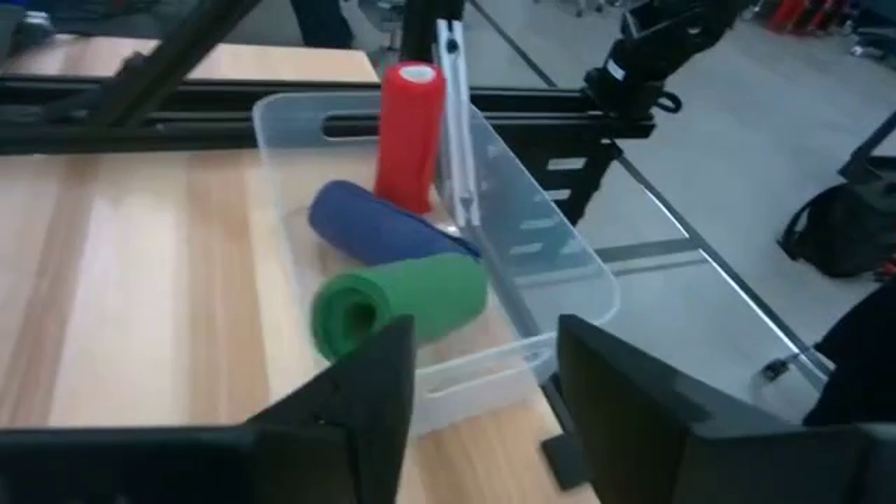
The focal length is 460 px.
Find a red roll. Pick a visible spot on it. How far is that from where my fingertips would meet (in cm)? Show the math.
Where the fingertips would meet: pixel (493, 335), depth ~ 11.0 cm
Red roll: pixel (412, 81), depth ~ 25.4 cm
Ahead = object depth - fingertip depth = 25.4 - 11.0 = 14.4 cm
Right of the fingertips ~ -3.2 cm
Down from the fingertips ~ -11.7 cm
Distance = sqrt(ahead**2 + right**2 + down**2) = sqrt(14.4**2 + (-3.2)**2 + (-11.7)**2) = 18.8 cm
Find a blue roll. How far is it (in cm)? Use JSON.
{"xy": [384, 235], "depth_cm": 25.7}
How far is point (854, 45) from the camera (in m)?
4.597
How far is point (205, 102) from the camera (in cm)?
35.6
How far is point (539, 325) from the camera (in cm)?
27.1
